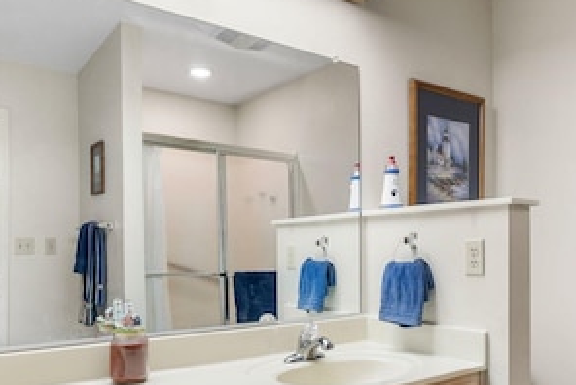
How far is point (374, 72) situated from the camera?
7.37 ft

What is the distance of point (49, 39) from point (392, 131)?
130 cm

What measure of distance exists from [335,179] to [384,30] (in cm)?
68

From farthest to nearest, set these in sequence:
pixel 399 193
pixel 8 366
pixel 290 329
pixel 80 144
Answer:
pixel 399 193 > pixel 290 329 > pixel 80 144 > pixel 8 366

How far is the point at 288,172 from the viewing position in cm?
198

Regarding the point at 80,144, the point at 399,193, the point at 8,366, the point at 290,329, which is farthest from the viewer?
the point at 399,193

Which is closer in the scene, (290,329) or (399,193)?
(290,329)

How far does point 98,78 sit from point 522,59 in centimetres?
193

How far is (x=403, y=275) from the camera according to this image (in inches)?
69.7

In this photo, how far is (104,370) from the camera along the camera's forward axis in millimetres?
1446

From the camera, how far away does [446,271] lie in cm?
171

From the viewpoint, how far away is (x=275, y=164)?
1954 millimetres

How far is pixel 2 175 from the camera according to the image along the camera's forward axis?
1.45 metres

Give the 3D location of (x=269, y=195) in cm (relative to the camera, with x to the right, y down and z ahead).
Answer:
(-6, 2, 194)

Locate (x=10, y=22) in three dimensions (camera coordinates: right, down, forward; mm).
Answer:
(-703, -420, 1524)

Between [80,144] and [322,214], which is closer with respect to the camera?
[80,144]

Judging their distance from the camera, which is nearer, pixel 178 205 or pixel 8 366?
pixel 8 366

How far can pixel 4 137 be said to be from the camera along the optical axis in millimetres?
1471

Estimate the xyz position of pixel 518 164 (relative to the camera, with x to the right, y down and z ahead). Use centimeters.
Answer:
(112, -13, 253)

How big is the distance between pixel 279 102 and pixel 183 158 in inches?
17.0

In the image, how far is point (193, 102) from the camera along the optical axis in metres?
1.82

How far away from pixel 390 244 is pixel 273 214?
1.46ft

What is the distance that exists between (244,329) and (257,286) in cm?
17
